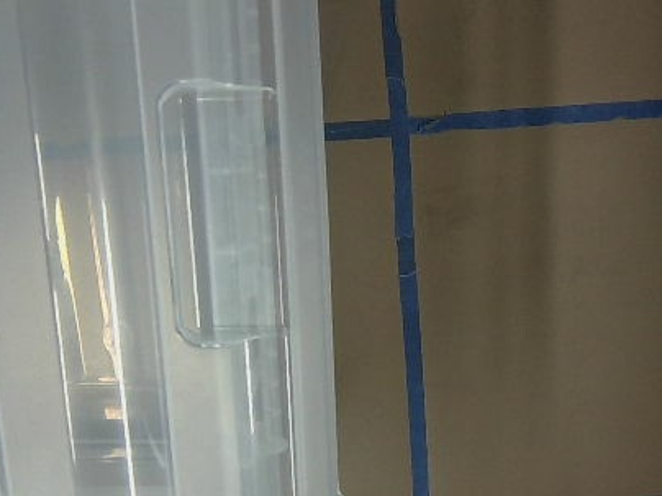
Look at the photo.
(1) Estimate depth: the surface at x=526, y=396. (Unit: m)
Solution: around 0.444 m
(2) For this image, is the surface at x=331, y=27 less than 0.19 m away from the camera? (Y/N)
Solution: N
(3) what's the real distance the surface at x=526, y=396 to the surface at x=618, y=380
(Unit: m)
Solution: around 0.055 m
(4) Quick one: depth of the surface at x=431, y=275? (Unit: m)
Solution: around 0.438 m
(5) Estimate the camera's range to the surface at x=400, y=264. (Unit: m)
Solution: around 0.438 m
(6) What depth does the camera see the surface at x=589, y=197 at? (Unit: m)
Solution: around 0.423 m
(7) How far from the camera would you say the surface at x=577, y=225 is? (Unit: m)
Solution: around 0.426 m
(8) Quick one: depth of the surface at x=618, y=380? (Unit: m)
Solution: around 0.438 m
